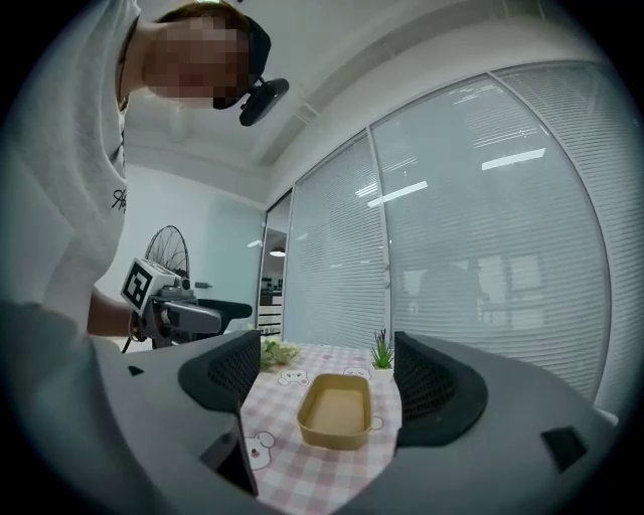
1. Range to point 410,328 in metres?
0.636 m
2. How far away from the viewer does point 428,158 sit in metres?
0.670 m
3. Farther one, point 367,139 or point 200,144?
point 200,144
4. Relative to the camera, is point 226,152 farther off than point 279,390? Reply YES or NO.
YES
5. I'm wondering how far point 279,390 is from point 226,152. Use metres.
3.272 m
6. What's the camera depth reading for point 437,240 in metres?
0.614 m
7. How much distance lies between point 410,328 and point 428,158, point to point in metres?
0.922 m
